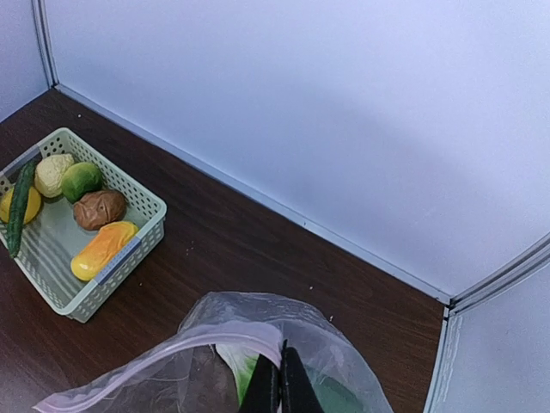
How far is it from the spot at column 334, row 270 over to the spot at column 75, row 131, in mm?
Around 617 millimetres, point to point.
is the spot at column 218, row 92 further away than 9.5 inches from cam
yes
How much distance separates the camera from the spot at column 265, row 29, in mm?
About 348 millimetres.
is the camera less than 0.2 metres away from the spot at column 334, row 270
no
